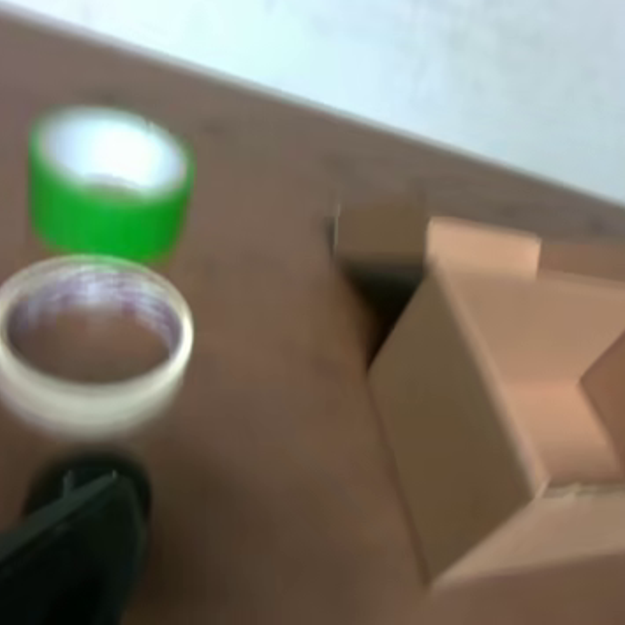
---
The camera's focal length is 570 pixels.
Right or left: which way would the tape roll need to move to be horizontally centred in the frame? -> right
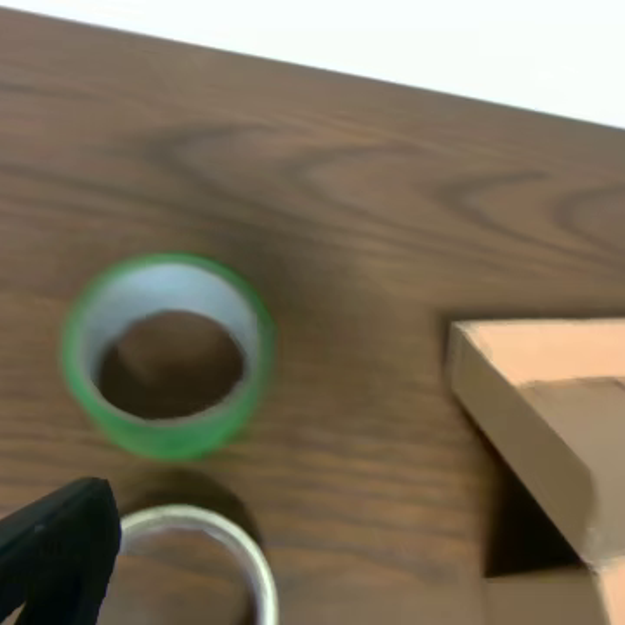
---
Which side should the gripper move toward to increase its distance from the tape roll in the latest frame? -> right
